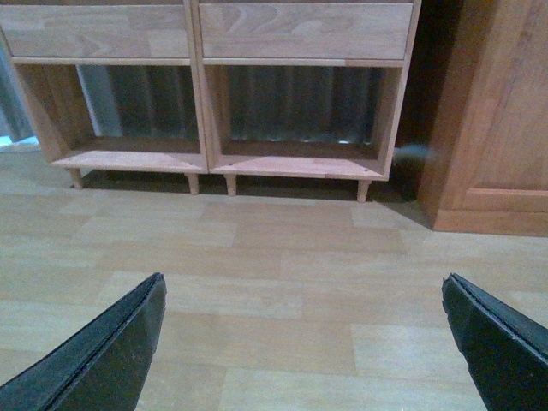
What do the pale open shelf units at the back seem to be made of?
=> They seem to be made of wood.
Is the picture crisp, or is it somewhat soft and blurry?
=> The picture is somewhat soft and blurry.
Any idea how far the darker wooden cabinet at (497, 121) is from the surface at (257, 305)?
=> 77.0cm
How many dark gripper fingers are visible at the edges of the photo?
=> There are two dark gripper fingers visible.
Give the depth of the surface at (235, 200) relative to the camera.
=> 117.6cm
